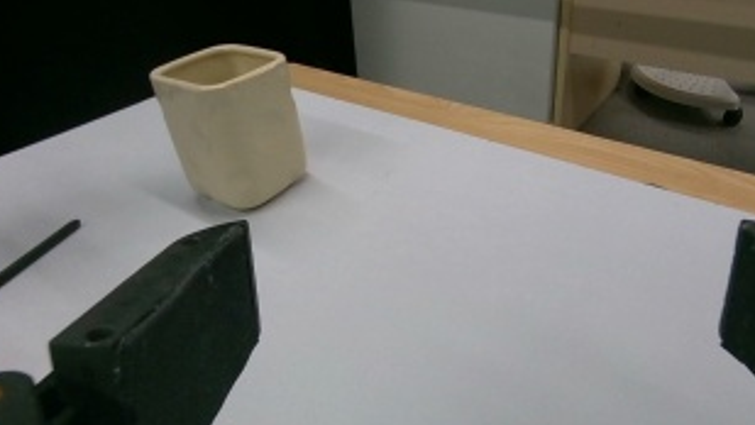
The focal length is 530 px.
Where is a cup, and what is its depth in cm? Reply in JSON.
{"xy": [228, 125], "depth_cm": 37.5}
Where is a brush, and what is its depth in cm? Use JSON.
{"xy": [6, 274], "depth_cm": 37.0}
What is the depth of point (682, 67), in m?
1.352
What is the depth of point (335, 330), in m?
0.317
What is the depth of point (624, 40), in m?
1.400
